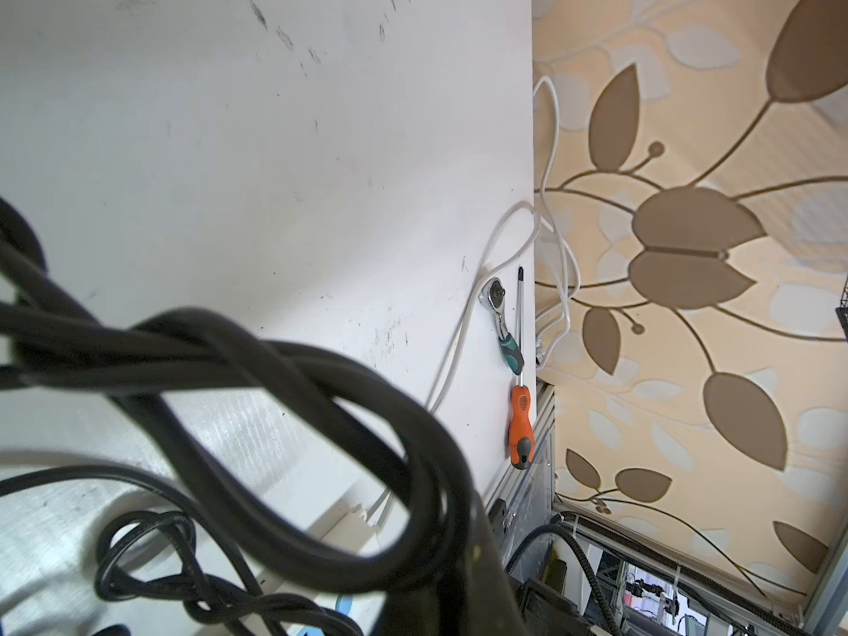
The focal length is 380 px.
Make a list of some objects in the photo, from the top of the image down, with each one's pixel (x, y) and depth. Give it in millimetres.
1. white cable: [566, 254]; 558 mm
2. green handled ratchet wrench: [492, 295]; 384 mm
3. white cable: [448, 367]; 362 mm
4. orange screwdriver: [521, 435]; 495 mm

